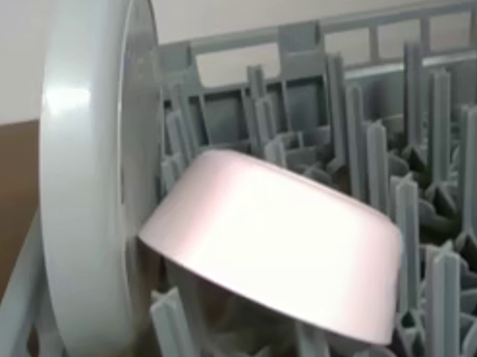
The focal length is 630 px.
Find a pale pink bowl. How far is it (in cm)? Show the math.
Pixel: (269, 234)
Edges: (172, 192), (395, 290)
Apparent size = sqrt((395 - 172)^2 + (290 - 192)^2) = 244 px
Actual size ≈ 10.0 cm
Distance from the camera = focal length * actual size / apparent size = 630 * 10.0 / 244 = 25.8 cm
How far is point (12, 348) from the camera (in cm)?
21.4
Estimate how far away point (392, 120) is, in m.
0.468
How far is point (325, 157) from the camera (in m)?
0.476
